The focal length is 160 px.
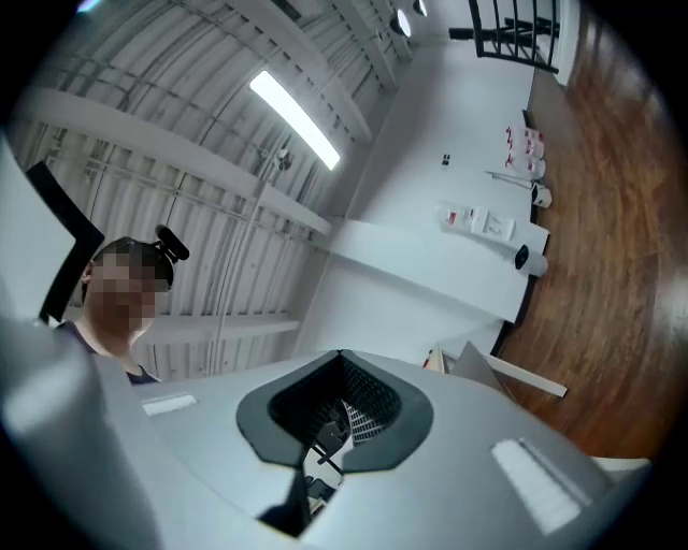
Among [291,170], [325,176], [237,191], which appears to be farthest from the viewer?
[325,176]

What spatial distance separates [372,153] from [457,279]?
2.42 m

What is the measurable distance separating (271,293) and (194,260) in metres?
1.20

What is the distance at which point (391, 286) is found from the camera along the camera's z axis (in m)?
2.06

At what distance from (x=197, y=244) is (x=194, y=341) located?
1.02 m

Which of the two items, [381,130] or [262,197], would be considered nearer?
[262,197]

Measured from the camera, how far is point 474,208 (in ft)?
4.68

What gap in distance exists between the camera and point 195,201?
3.913ft

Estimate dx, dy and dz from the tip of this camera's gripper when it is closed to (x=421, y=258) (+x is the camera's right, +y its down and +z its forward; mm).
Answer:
(914, -213, 1607)

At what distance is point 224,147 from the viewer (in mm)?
1180

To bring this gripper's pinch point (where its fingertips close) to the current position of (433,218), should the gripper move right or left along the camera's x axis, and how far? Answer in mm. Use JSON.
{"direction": "right", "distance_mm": 1122}

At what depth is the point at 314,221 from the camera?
6.798 feet

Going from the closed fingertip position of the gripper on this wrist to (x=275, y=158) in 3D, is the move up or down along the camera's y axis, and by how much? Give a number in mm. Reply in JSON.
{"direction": "up", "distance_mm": 1084}

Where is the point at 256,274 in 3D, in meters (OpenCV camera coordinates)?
(-1.140, 0.025, 2.065)

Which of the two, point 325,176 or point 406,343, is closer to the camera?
point 406,343

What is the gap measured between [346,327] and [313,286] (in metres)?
0.84

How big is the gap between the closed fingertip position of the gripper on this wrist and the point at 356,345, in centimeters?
229.0

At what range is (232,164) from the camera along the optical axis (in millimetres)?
1089

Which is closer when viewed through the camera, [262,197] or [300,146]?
[262,197]

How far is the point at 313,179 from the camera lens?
222.7 centimetres

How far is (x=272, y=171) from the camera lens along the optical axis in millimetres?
1347

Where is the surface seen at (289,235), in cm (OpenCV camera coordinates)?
(-73.0, -52.7, 224.8)

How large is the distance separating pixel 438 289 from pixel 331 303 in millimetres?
1497

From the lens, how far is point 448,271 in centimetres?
155.1

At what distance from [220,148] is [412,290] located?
264.3 centimetres

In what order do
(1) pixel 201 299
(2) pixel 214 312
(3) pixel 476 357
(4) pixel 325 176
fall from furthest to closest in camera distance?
(4) pixel 325 176 > (2) pixel 214 312 > (1) pixel 201 299 > (3) pixel 476 357

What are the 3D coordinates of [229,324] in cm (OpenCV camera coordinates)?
(-133.7, 63.1, 169.5)
